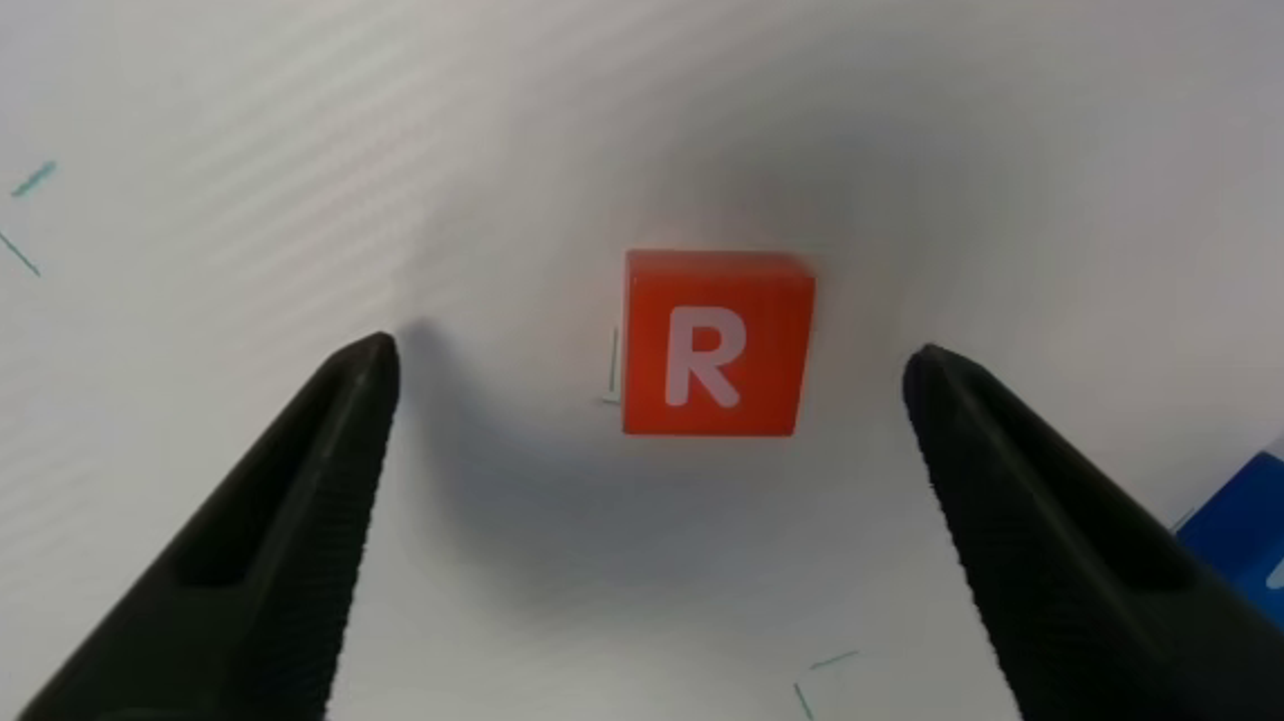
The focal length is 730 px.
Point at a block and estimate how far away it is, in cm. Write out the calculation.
Position in the image: (720, 303)
Opposite edges: (719, 251), (719, 435)
Apparent size = 435 − 251 = 184 px
Actual size ≈ 3.1 cm
Distance from the camera = focal length × actual size ÷ apparent size = 730 × 3.1 ÷ 184 = 12.3 cm
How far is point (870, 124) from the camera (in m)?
0.117
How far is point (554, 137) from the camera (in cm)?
11.8
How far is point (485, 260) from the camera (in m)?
0.126
